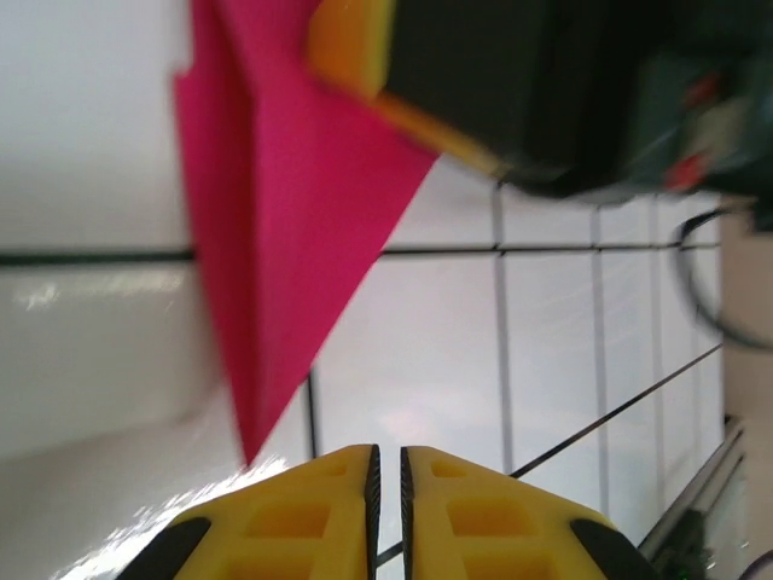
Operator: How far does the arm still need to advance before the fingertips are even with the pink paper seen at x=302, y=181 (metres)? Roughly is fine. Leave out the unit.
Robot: 0.06
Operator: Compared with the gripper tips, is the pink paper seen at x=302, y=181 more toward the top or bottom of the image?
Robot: Top.
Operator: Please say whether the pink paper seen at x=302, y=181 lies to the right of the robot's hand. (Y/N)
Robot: N.
